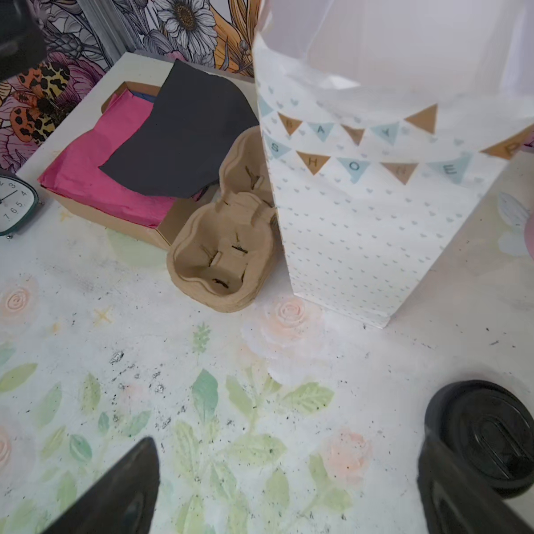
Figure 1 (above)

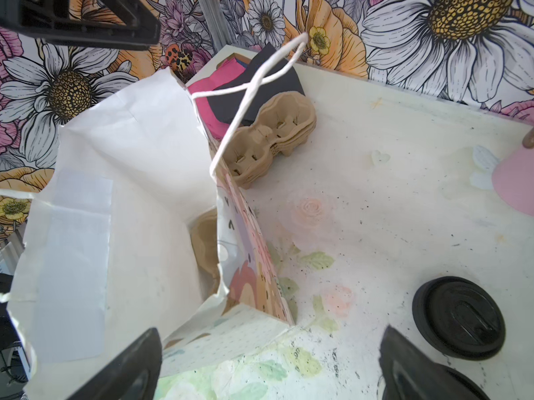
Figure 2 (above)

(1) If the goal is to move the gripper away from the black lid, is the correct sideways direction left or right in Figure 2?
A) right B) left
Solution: B) left
